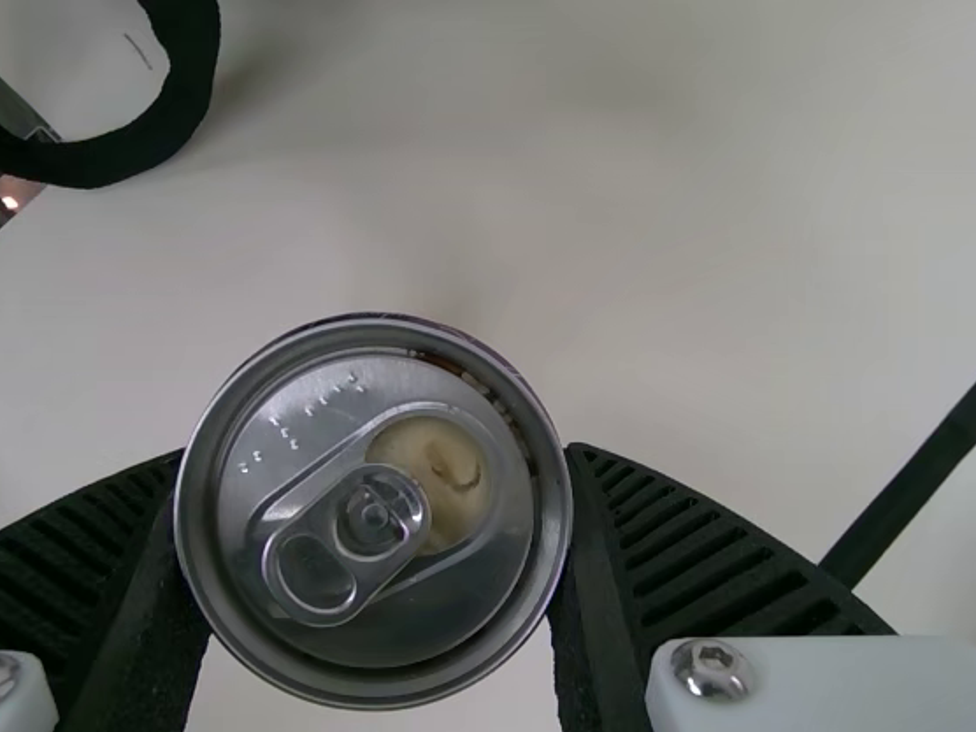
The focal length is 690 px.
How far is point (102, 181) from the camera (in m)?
0.32
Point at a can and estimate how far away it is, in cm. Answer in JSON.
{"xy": [376, 508], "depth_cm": 9.3}
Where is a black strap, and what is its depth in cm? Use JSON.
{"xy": [76, 158], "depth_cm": 31.9}
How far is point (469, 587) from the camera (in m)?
0.10
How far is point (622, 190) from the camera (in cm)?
32.8
